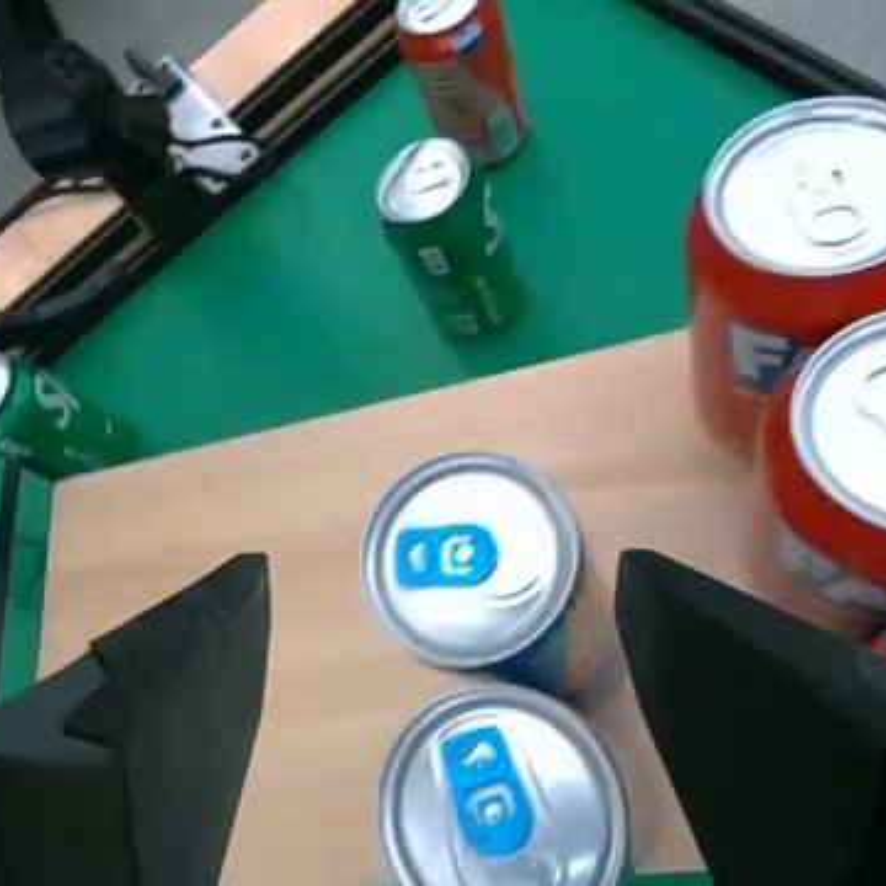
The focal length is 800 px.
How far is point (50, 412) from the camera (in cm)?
52.0
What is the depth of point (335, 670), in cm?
33.4
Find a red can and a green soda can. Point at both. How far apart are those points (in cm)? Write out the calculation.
Red can: pixel (454, 47), depth ≈ 47.8 cm
Green soda can: pixel (11, 407), depth ≈ 49.8 cm
Difference across the image ≈ 35.1 cm
Depth difference = 49.8 − 47.8 = 2.0 cm
Straight-line distance = √(difference across the image² + depth difference²) = √(35.1² + 2.0²) = 35.2 cm
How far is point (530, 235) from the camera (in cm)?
54.2
